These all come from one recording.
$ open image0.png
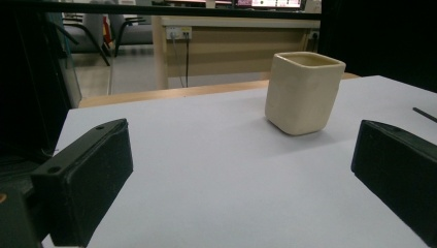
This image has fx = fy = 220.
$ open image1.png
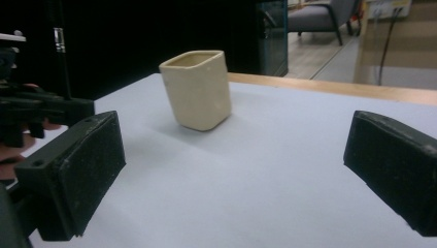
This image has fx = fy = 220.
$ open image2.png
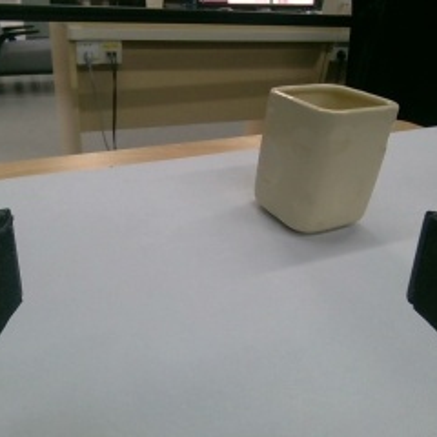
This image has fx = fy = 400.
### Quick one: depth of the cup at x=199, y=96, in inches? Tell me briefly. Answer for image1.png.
Maybe 12.6 in.

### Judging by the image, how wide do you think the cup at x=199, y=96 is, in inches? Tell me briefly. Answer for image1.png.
Around 3.8 in, I'd say.

